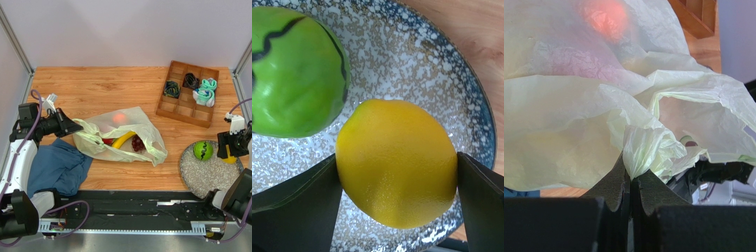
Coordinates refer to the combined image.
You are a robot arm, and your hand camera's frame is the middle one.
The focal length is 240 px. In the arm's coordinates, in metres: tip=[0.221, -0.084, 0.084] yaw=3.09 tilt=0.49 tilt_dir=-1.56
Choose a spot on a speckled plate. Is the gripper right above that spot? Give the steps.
Speckled plate: pixel (426, 66)
Going straight down, the gripper lands at: (397, 158)
Offset right in the picture: about 0.019 m
Offset up in the picture: about 0.050 m
Picture right, in the arm's axes = (cos(yaw), sin(yaw)) = (cos(3.09), sin(3.09)) = (-0.999, 0.052)
Picture up, in the arm's axes = (-sin(yaw), cos(yaw)) = (-0.052, -0.999)
Move = offset right * picture right + offset up * picture up = 0.019 * (-0.999, 0.052) + 0.050 * (-0.052, -0.999) = (-0.022, -0.049) m
Goal = tip + move = (0.221, -0.084) + (-0.022, -0.049) = (0.199, -0.133) m
Length of the move = sqrt((-0.022)^2 + (-0.049)^2) = 0.054 m
Lined up (within 0.02 m)? 0.054 >= 0.02, so no
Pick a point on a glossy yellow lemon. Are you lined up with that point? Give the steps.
Glossy yellow lemon: pixel (396, 159)
Going straight down, the gripper lands at: (397, 158)
Offset right in the picture: about 0.000 m
Offset up in the picture: about 0.016 m
Picture right, in the arm's axes = (cos(yaw), sin(yaw)) = (cos(3.09), sin(3.09)) = (-0.999, 0.052)
Picture up, in the arm's axes = (-sin(yaw), cos(yaw)) = (-0.052, -0.999)
Move = offset right * picture right + offset up * picture up = 0.000 * (-0.999, 0.052) + 0.016 * (-0.052, -0.999) = (-0.001, -0.016) m
Goal = tip + move = (0.221, -0.084) + (-0.001, -0.016) = (0.220, -0.100) m
Length of the move = sqrt((-0.001)^2 + (-0.016)^2) = 0.016 m
Lined up (within 0.02 m)? 0.016 < 0.02, so yes
